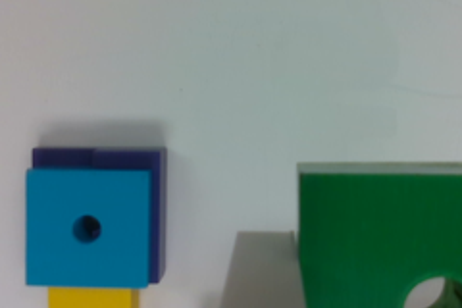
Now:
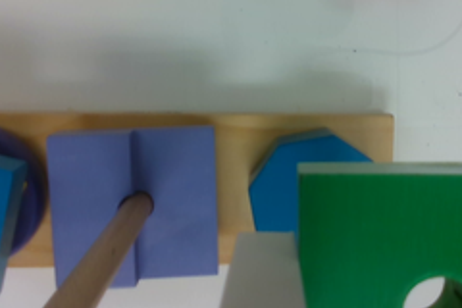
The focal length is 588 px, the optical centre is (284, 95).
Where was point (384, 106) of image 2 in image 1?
out of view
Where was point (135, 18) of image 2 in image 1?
hidden
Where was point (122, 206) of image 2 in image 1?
out of view
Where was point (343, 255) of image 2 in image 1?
moved
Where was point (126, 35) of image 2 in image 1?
hidden
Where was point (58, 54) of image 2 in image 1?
hidden
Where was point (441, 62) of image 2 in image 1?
out of view
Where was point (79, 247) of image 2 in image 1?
out of view
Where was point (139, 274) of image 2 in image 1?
out of view
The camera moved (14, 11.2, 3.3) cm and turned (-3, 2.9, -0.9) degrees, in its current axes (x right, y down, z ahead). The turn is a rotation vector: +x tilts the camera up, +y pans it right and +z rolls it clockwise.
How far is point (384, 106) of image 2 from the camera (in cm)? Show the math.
Match in image 1: out of view, so can't triangulate
Depth by eye ≈ 35.2 cm
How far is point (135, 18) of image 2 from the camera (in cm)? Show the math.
Match in image 1: hidden, so can't triangulate
Depth by eye ≈ 34.1 cm
